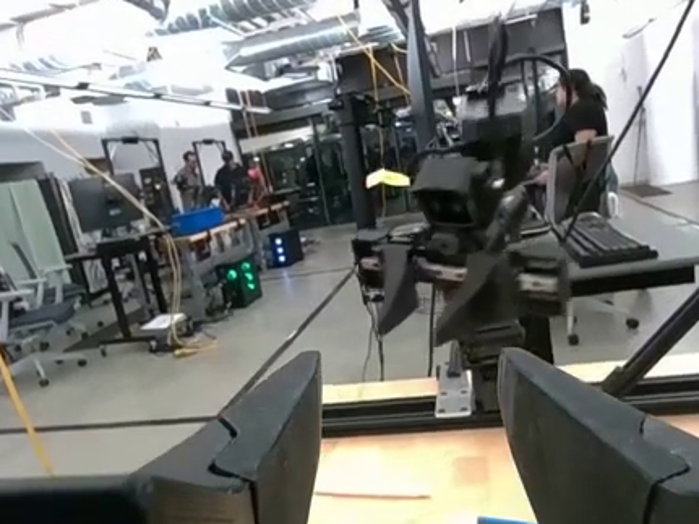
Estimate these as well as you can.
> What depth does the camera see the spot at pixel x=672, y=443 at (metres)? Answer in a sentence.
The z-distance from the camera to the spot at pixel x=672, y=443 is 0.064 m.
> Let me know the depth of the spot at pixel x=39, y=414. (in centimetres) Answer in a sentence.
The spot at pixel x=39, y=414 has a depth from the camera of 339.8 cm.
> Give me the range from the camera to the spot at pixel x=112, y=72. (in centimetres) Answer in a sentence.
Measured from the camera, the spot at pixel x=112, y=72 is 524.9 cm away.
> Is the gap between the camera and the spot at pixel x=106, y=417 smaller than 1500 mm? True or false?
False
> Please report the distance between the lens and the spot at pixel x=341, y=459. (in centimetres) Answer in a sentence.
From the viewpoint of this photo, the spot at pixel x=341, y=459 is 70.3 cm away.
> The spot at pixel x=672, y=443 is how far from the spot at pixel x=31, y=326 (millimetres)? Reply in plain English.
Straight-line distance, the spot at pixel x=31, y=326 to the spot at pixel x=672, y=443: 4895 mm.
